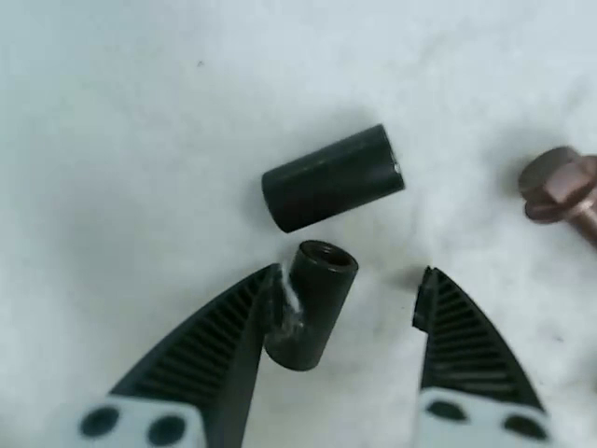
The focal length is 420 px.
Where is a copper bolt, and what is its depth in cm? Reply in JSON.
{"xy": [558, 185], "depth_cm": 11.9}
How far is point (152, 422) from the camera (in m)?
0.074
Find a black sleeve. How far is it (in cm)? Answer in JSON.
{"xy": [312, 303], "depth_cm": 12.7}
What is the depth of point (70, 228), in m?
0.153
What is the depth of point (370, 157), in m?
0.123
